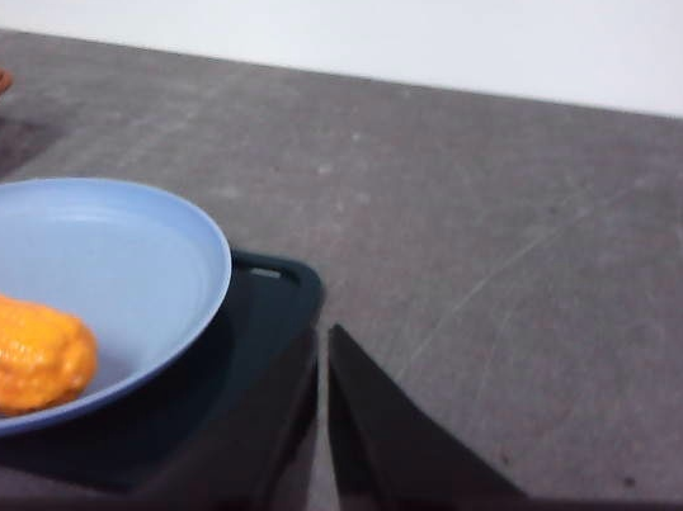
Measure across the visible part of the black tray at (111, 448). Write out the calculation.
Physical size ≈ 17.2 cm
Edge pixels: (28, 470), (319, 282)
Apparent size = √((319 - 28)² + (470 - 282)²) = 346 px
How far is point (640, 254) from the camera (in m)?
0.403
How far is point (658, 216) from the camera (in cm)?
45.3
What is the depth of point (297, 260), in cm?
36.9
